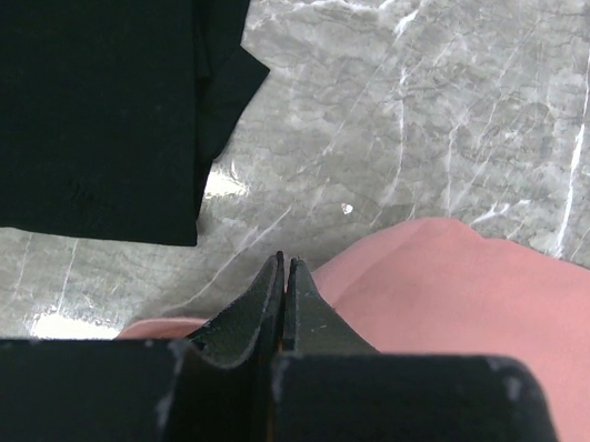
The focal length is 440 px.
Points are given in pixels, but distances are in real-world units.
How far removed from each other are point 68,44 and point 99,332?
146mm

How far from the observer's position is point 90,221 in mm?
202

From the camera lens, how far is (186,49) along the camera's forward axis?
0.670ft

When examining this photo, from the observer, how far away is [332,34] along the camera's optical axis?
25.5 centimetres

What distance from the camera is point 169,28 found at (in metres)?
0.200

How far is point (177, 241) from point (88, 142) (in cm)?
6.2

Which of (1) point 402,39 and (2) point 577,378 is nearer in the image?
(1) point 402,39

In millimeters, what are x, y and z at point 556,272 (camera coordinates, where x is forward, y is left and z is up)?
(279, -172, -34)

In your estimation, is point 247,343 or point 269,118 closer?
point 247,343

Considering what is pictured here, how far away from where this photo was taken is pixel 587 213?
284 millimetres

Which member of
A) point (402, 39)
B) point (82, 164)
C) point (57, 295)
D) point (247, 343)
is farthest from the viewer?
point (402, 39)

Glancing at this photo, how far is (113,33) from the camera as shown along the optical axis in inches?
7.54

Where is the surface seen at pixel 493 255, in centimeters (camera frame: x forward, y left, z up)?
(27.3, -12.7, -2.2)

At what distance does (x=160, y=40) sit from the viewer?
199mm

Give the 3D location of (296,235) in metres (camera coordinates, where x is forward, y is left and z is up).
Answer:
(0.254, -0.001, -0.009)

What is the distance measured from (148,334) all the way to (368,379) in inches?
9.02

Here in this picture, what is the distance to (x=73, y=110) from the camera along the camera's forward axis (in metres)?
0.190

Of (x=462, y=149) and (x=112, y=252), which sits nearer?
(x=112, y=252)

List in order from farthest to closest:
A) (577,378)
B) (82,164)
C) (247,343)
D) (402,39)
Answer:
(577,378)
(402,39)
(82,164)
(247,343)

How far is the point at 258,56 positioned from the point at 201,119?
2.21 inches

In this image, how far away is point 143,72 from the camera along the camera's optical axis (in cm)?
19.9

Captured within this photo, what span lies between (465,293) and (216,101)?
0.620ft

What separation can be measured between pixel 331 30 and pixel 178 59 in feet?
0.325
